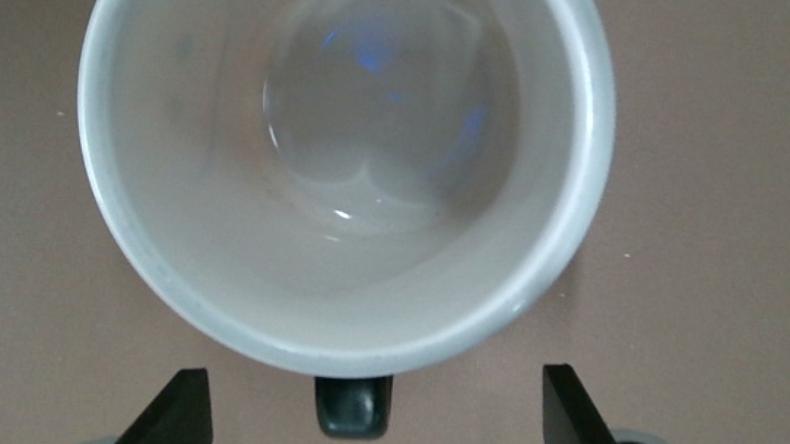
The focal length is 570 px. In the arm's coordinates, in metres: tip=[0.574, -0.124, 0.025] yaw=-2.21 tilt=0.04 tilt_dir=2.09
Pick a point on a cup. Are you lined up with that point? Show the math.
Cup: pixel (345, 82)
Spot straight below the gripper: (378, 374)
Offset right in the image ≈ -0.011 m
Offset up in the image ≈ 0.084 m
Image right, in the arm's axes = (cos(yaw), sin(yaw)) = (cos(-2.21), sin(-2.21)) = (-0.597, -0.803)
Image up, in the arm's axes = (-sin(yaw), cos(yaw)) = (0.803, -0.597)
Move = offset right * image right + offset up * image up = -0.011 * (-0.597, -0.803) + 0.084 * (0.803, -0.597) = (0.074, -0.041) m
Target = tip + move = (0.574, -0.124) + (0.074, -0.041) = (0.648, -0.165) m
Distance to move = sqrt(0.074^2 + (-0.041)^2) = 0.085 m
Lined up (within 0.02 m)? 0.085 >= 0.02, so no
